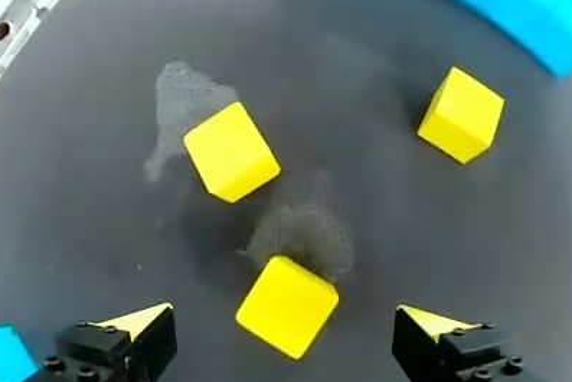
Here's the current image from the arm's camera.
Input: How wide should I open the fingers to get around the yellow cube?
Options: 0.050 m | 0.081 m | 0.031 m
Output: 0.031 m
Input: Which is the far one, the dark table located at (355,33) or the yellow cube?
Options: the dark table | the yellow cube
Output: the dark table
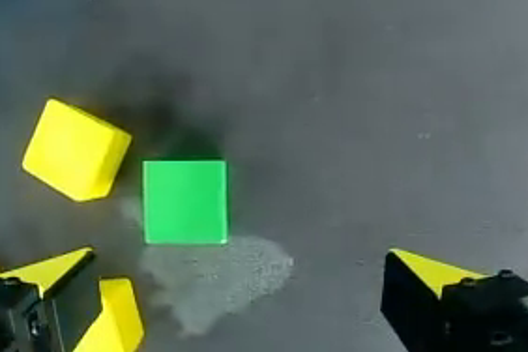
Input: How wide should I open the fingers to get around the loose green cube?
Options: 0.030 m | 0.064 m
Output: 0.030 m
